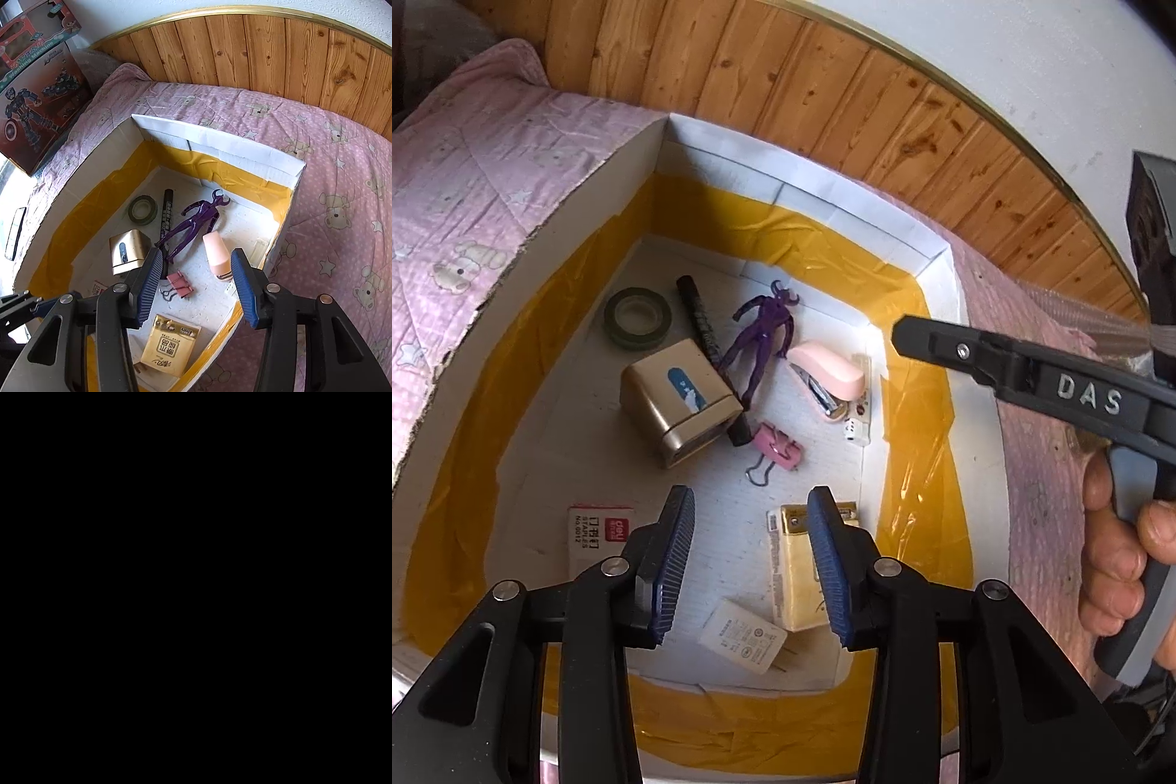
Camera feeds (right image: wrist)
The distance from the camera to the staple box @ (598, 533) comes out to 174 millimetres.
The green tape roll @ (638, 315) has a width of 48 millimetres.
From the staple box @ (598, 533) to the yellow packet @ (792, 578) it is 107 millimetres.
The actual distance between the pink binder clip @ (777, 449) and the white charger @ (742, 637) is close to 118 millimetres.
